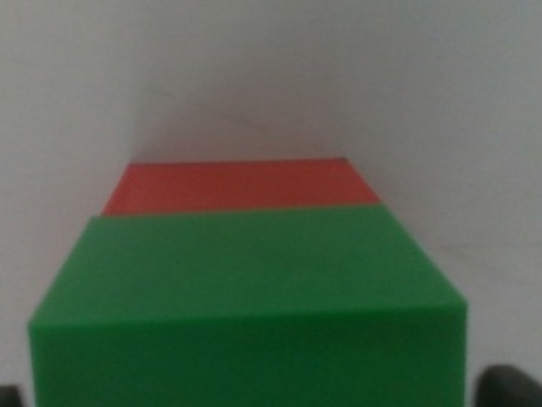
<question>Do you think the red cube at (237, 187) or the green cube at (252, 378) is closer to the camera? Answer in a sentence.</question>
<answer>Comparing the red cube at (237, 187) and the green cube at (252, 378), the smaller distance from the camera belongs to the green cube.</answer>
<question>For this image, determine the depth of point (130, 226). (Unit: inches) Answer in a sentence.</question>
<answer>The range from the camera to point (130, 226) is 5.4 in.</answer>
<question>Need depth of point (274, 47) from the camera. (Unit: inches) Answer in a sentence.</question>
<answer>Relative to the camera, point (274, 47) sits at a depth of 7.2 in.</answer>
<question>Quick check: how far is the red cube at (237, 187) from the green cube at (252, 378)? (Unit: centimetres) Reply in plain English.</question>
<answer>Straight-line distance, the red cube at (237, 187) to the green cube at (252, 378): 7.3 cm.</answer>
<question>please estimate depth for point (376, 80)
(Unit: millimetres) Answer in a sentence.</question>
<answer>Point (376, 80) has a depth from the camera of 186 mm.</answer>
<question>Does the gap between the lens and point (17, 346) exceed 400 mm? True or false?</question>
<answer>False</answer>
